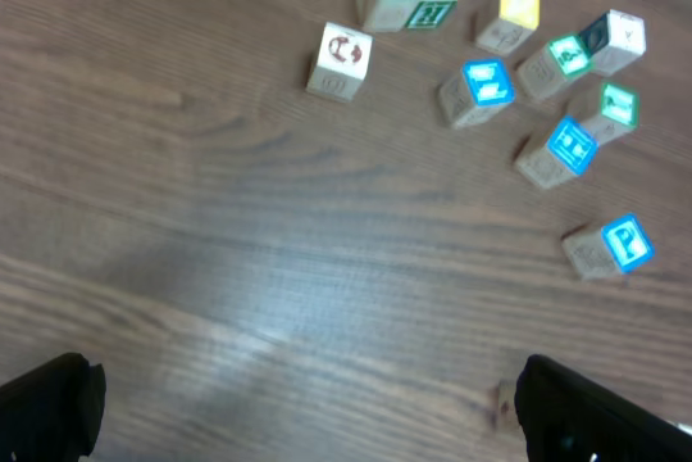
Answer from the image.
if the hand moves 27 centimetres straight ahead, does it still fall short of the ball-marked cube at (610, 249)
No.
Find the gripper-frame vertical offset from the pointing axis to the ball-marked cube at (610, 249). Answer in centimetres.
The TCP, moving up or down in gripper coordinates to center on the ball-marked cube at (610, 249), needs to go 5.1 centimetres down.
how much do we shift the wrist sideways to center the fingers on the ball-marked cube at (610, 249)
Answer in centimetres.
The TCP must translate sideways to align with the ball-marked cube at (610, 249), by 19.9 centimetres to the right.
